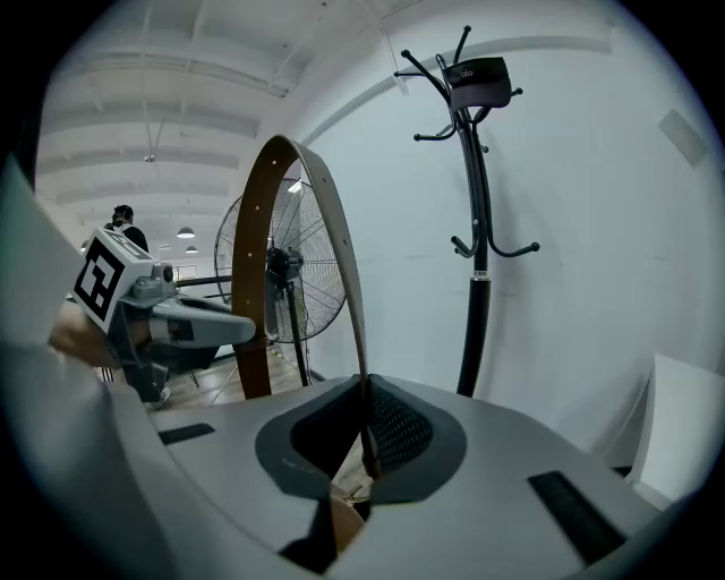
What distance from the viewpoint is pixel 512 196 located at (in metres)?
0.472

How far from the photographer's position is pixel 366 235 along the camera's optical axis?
94.5 centimetres

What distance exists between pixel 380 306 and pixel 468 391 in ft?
1.973

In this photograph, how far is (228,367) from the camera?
1623mm

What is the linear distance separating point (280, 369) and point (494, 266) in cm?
200.1

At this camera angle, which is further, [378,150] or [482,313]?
[378,150]

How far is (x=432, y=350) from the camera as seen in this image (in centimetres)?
73.9

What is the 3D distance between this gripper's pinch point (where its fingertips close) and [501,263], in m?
0.686

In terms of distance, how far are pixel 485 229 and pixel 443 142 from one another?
23.98 inches

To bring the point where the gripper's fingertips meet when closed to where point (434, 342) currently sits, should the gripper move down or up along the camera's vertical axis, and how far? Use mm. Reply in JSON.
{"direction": "down", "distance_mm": 195}

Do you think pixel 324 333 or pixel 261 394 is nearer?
pixel 261 394

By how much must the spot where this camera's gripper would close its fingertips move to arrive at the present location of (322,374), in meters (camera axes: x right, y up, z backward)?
(-0.355, -0.692, -1.261)

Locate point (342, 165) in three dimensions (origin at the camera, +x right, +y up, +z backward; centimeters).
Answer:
(-14.8, 84.9, -103.2)

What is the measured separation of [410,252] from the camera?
0.782 m

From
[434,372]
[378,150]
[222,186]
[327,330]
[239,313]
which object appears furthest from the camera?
[222,186]

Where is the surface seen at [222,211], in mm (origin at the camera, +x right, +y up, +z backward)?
(-3508, 1916, -3312)

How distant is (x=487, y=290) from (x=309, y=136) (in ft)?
6.000

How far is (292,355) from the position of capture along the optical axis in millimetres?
1908

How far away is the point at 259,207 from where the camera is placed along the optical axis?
0.147 m

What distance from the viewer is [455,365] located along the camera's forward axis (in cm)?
66.5

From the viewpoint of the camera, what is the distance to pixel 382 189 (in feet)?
2.786

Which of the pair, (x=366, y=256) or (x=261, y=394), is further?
(x=366, y=256)

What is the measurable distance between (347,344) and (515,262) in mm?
1030

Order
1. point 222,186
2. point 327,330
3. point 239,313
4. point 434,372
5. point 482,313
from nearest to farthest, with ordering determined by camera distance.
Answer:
point 239,313, point 482,313, point 434,372, point 327,330, point 222,186

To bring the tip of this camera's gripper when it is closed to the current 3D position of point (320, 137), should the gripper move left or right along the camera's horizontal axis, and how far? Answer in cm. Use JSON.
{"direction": "left", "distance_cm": 38.2}

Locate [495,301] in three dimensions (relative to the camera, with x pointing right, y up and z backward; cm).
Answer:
(49.9, -5.1, -55.5)

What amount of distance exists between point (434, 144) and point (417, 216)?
1.228ft
